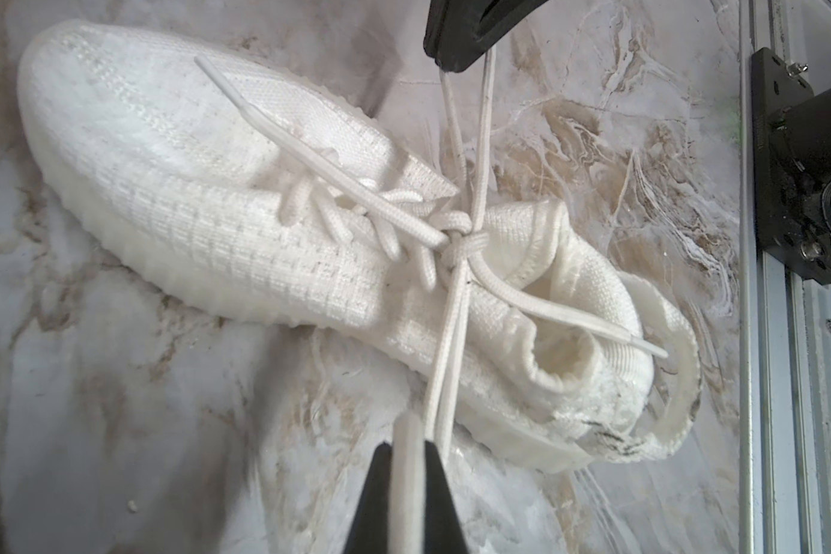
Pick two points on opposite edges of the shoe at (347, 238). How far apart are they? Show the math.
Physical size ≈ 22.1 cm
Endpoints: (18, 77), (696, 410)
Size in the image = √((696 − 18)² + (410 − 77)²) = 755 px
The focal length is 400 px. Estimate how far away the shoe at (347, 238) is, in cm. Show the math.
Depth = focal length × physical size / size in the image = 400 × 22.1 / 755 = 11.7 cm
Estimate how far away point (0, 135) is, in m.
0.135
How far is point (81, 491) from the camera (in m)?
0.117
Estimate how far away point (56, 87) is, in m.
0.116
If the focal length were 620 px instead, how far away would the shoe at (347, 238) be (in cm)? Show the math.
Depth = focal length × physical size / size in the image = 620 × 22.1 / 755 = 18.1 cm
